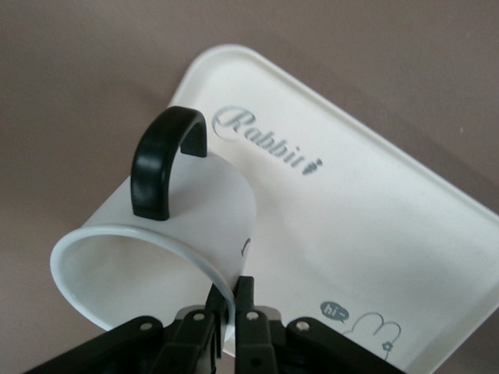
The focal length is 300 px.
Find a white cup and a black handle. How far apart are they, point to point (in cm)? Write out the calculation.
White cup: pixel (188, 226), depth ≈ 13.5 cm
Black handle: pixel (161, 160), depth ≈ 11.6 cm
Difference across the image ≈ 2.8 cm
Depth difference = 13.5 − 11.6 = 1.9 cm
Straight-line distance = √(difference across the image² + depth difference²) = √(2.8² + 1.9²) = 3.4 cm
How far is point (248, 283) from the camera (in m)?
0.152
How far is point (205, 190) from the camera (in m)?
0.156
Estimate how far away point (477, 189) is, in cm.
23.1
